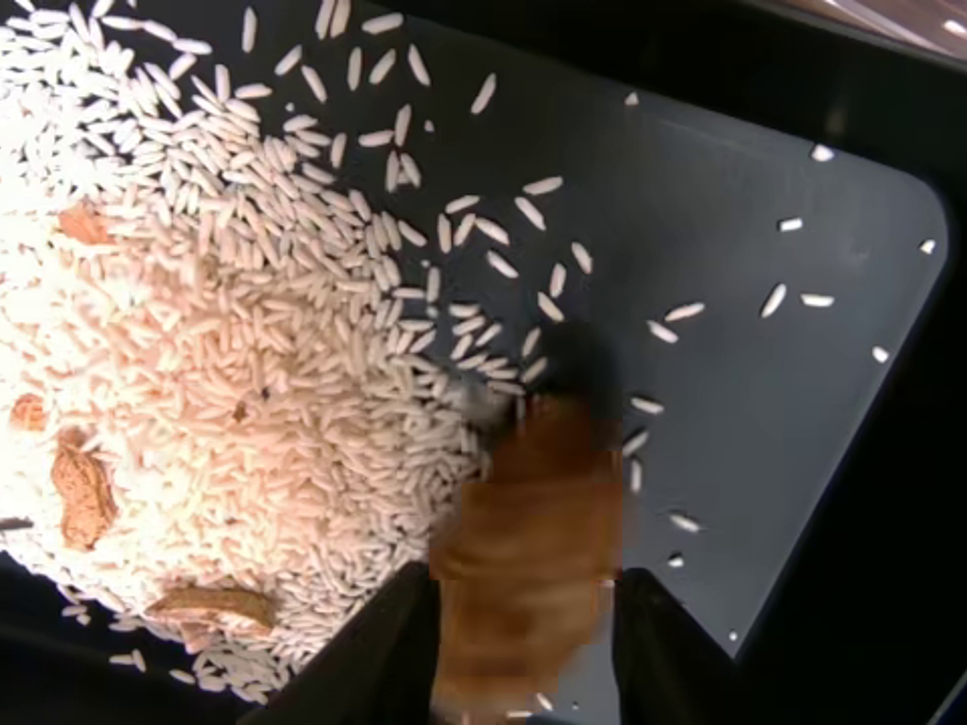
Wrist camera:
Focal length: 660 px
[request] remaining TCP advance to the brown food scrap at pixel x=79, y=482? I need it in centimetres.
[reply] Approx. 4.4 centimetres.
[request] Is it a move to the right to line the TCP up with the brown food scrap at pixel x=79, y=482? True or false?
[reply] False
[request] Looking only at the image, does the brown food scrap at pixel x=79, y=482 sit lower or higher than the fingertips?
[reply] Higher.
